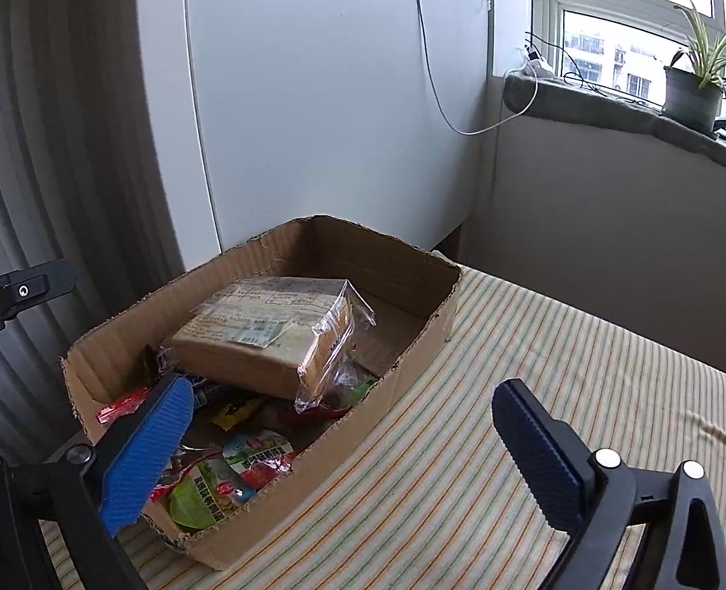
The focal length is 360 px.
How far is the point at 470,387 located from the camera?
0.829ft

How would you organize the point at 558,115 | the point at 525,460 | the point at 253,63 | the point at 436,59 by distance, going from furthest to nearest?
the point at 558,115 → the point at 436,59 → the point at 253,63 → the point at 525,460

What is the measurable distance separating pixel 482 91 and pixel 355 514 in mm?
714

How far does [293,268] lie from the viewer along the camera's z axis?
34.4 cm

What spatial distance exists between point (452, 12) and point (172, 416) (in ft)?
1.988

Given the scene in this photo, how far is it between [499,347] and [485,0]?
0.640m

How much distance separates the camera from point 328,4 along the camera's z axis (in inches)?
10.16

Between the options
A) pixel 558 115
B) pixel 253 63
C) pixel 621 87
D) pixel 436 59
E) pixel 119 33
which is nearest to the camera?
pixel 119 33

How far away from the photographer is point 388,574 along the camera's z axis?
0.149 m

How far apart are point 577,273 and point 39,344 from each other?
2.953 ft

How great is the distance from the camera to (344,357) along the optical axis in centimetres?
21.2

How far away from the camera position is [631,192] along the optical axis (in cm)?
52.7

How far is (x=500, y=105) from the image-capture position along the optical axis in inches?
24.17

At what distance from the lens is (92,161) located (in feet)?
0.842

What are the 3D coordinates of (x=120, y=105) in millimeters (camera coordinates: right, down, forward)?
(-188, -147, 208)

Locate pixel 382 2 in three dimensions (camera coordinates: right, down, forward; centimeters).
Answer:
(2.8, -32.5, 30.8)

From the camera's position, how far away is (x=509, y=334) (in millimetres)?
295

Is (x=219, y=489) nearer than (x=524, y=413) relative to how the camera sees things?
No

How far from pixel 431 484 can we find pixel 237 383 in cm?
13.0

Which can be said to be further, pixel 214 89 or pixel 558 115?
pixel 558 115

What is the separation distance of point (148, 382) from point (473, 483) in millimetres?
229

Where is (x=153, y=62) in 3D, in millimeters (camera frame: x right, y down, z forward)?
(-129, -145, 165)

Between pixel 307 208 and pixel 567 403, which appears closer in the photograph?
pixel 567 403
